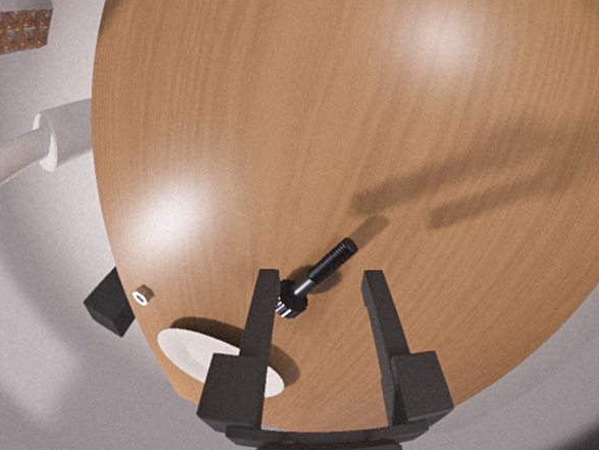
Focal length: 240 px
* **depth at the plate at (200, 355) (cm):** 38.7
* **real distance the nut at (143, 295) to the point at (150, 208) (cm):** 15.9
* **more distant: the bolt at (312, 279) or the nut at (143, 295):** nut
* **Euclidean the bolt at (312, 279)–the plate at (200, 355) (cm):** 33.2
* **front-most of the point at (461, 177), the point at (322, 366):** point at (461, 177)
